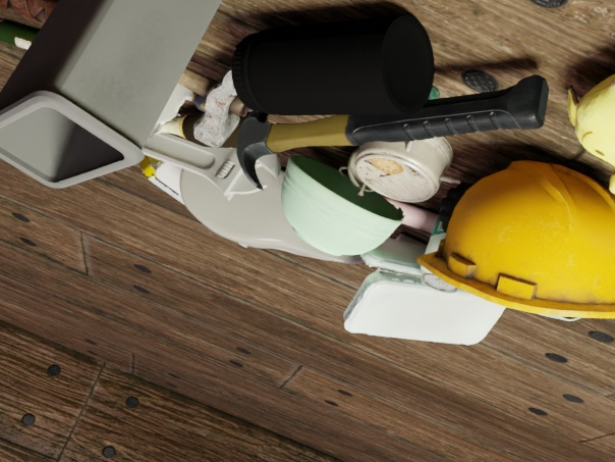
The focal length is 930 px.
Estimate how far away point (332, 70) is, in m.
0.83
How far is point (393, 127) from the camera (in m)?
0.87
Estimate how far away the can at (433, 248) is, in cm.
109.9
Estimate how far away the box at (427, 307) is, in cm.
117.3
